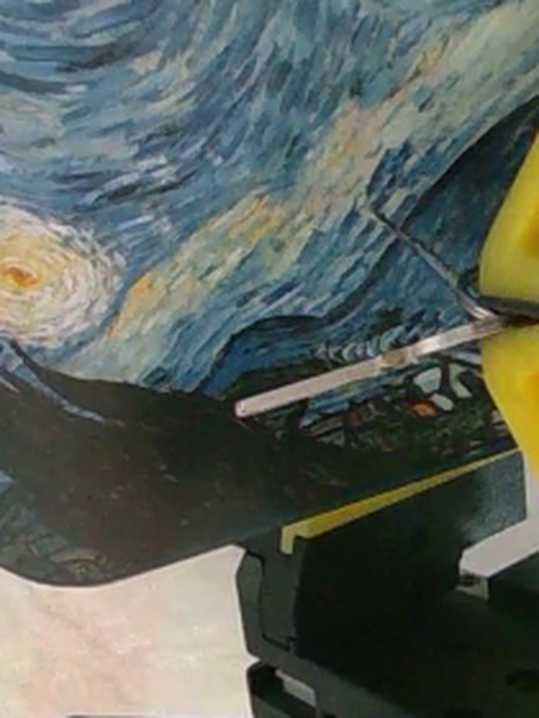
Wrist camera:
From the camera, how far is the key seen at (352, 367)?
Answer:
roughly 4.8 inches
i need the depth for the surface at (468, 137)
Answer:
roughly 3.7 inches
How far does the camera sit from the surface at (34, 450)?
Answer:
roughly 5.5 inches
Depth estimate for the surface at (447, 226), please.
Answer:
roughly 4.1 inches
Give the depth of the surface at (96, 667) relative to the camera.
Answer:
roughly 15.8 inches
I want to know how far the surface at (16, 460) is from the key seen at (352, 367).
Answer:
roughly 2.1 inches
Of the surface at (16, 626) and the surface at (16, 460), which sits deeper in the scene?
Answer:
the surface at (16, 626)
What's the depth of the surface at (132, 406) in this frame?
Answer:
roughly 5.2 inches
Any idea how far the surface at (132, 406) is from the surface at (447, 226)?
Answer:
roughly 2.0 inches
